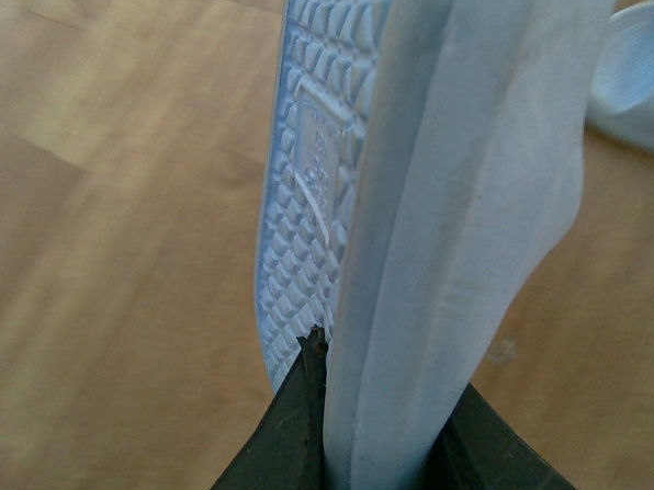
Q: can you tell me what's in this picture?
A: a close-up of a light blue sandal held between black gripper fingers over a wood-look floor, with part of another pale object at the top right.
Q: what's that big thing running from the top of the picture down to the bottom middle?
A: it looks like a pale blue sandal with a textured sole, turned on its side.
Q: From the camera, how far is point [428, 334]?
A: 2.4 in
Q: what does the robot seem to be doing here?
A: it seems to be gripping a piece of footwear, maybe to pick it up or move it.
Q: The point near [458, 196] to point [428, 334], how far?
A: 0.8 in
